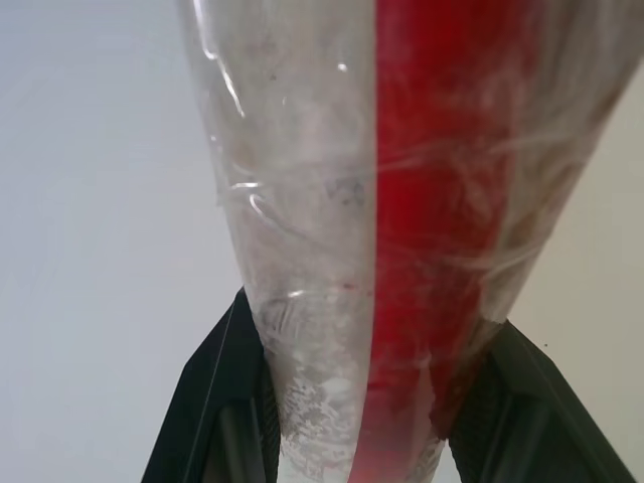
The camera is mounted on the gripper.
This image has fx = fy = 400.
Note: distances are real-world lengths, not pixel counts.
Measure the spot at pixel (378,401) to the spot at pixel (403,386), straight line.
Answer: I get 0.5 centimeters.
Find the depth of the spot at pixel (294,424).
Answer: Maybe 7.5 centimeters.
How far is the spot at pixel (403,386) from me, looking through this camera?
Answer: Roughly 6.7 centimeters.
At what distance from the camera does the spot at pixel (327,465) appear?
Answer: Estimated at 7.7 centimeters.
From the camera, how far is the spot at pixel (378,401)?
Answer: Estimated at 6.7 centimeters.
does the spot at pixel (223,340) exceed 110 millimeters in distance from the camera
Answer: no
